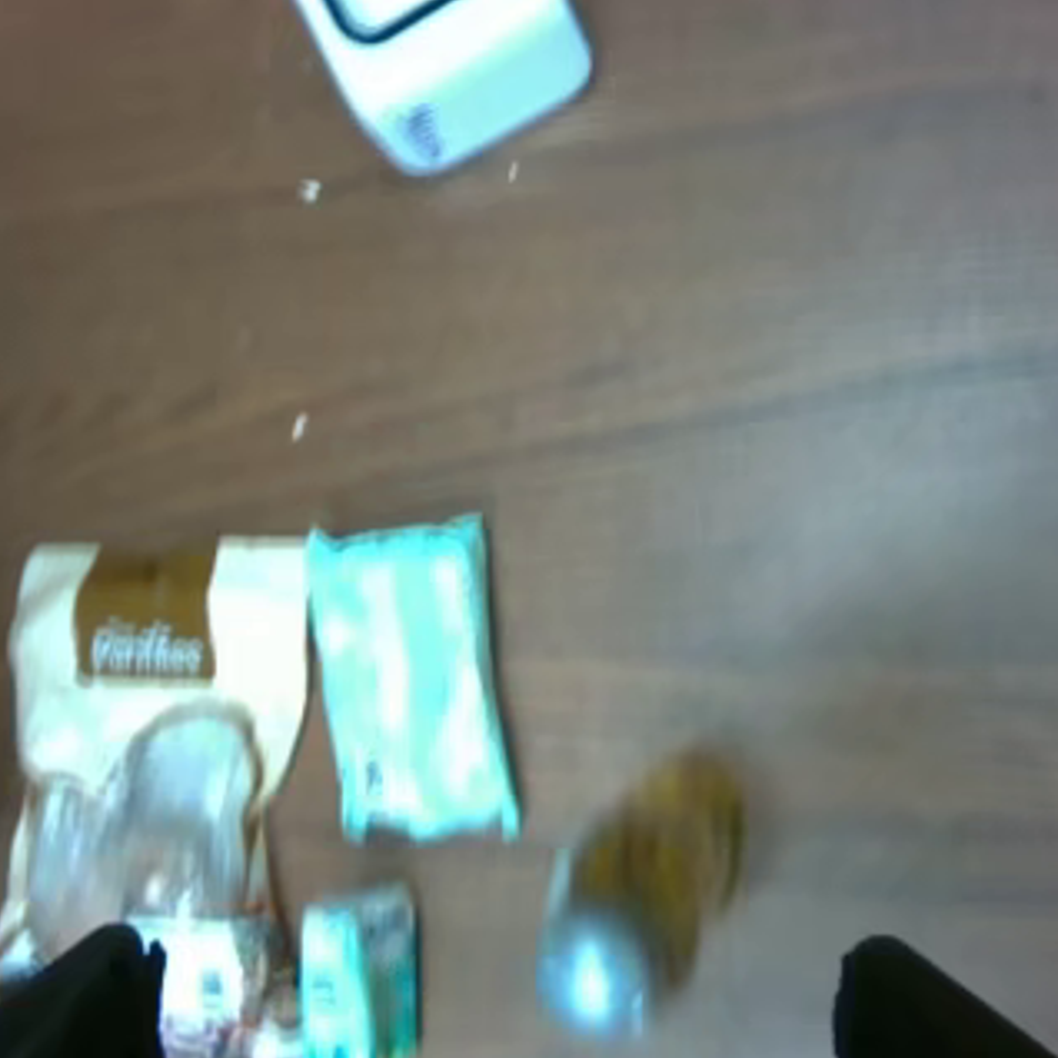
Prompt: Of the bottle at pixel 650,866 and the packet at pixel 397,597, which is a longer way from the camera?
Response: The packet.

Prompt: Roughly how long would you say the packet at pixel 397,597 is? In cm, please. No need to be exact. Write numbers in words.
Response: Thirteen centimetres.

